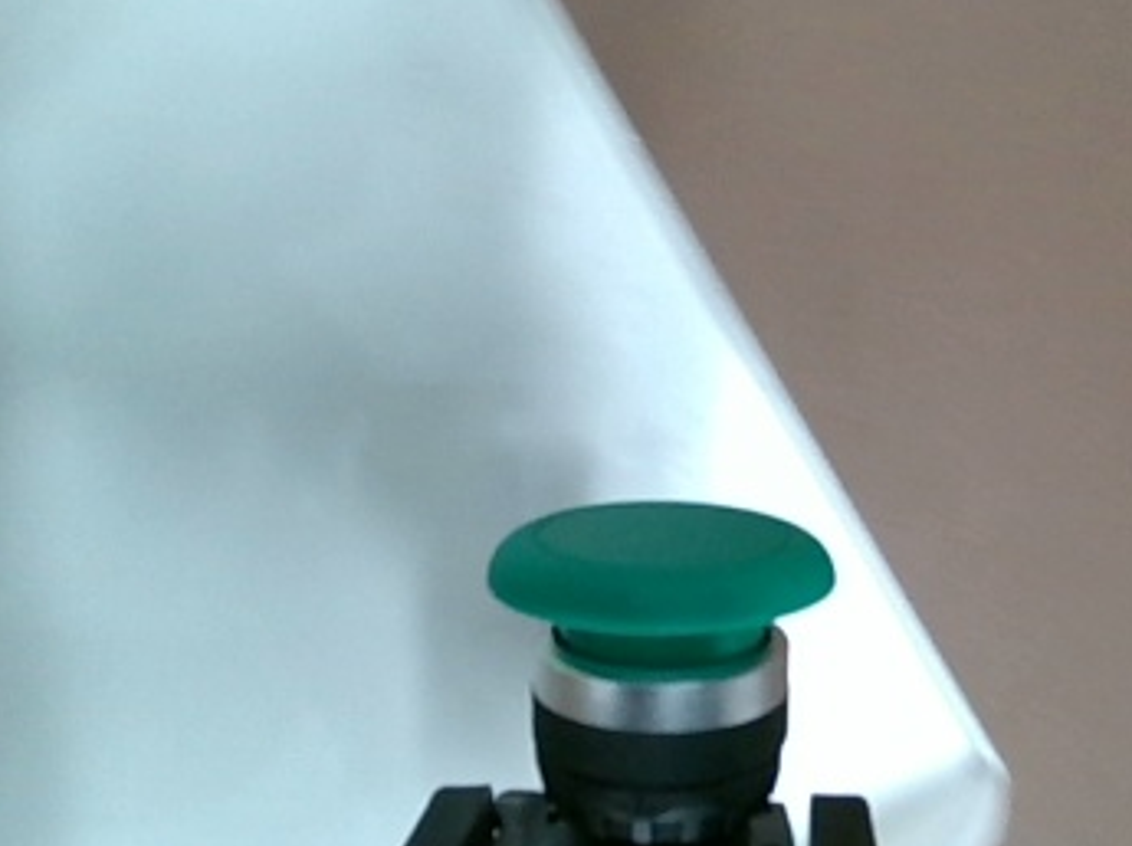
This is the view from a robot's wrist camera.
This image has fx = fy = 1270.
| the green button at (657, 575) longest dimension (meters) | 0.038 |
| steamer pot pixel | Steamer pot not found |
